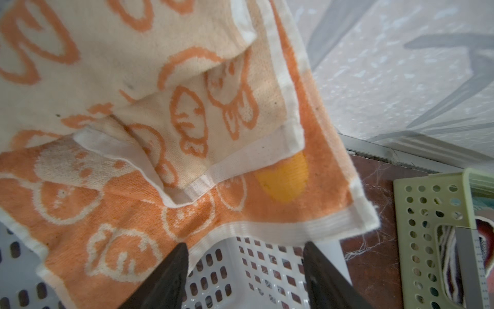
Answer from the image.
Query: If the camera pans left, will the green basket at pixel x=433, y=198 drift toward the middle of the frame?
Options: no | yes
Result: no
Query: Drag the orange-and-cream bunny towel at pixel x=168, y=136 horizontally toward the nearest side edge of the frame. Which of its sides is at the back, right or left?
Options: left | right
Result: right
